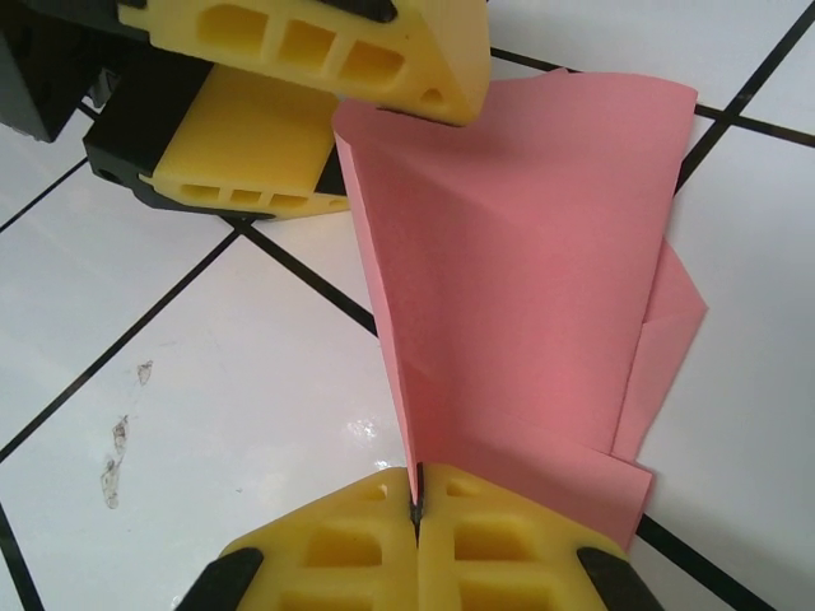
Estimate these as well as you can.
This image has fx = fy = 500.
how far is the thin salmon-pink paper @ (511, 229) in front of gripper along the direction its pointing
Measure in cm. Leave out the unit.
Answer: 5.1
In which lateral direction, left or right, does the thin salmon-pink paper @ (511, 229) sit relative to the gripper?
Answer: right
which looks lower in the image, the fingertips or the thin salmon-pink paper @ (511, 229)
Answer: the fingertips
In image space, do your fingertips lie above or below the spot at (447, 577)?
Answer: above
